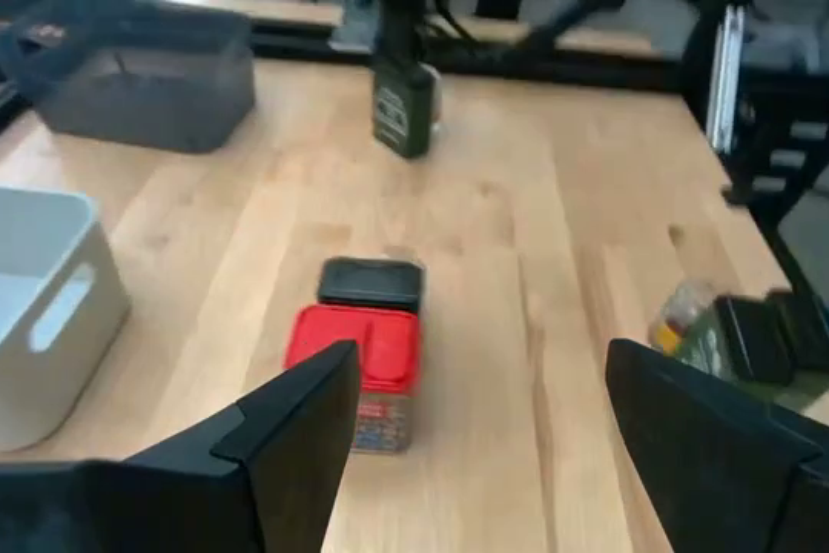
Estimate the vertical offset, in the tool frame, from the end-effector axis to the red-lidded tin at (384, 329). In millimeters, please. Down: 55 mm
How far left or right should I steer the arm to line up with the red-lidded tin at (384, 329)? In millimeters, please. Left: 36 mm
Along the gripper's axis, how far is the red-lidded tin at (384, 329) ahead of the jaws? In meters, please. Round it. 0.14 m
